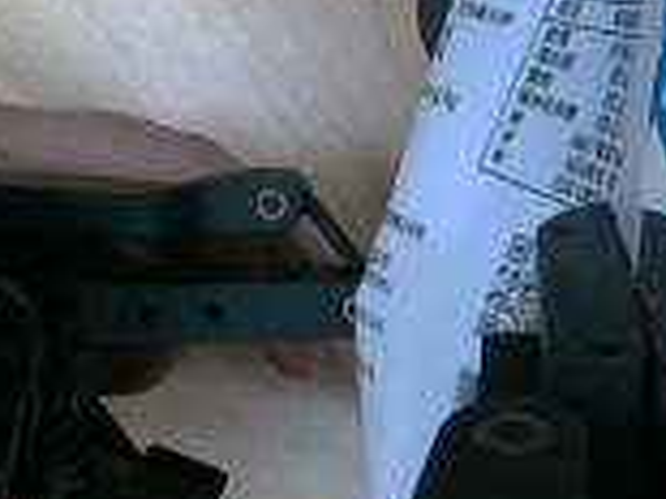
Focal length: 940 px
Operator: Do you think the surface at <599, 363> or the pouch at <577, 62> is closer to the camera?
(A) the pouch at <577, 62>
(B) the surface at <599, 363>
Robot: B
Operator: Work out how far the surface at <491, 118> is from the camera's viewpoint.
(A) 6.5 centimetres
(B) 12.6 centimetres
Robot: B
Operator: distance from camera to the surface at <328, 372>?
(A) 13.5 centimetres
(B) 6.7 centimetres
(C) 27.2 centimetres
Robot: C
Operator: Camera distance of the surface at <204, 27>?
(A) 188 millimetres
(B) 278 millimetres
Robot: B
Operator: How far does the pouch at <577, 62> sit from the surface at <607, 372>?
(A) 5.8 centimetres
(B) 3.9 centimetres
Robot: A
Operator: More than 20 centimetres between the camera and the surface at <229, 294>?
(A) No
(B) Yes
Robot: A
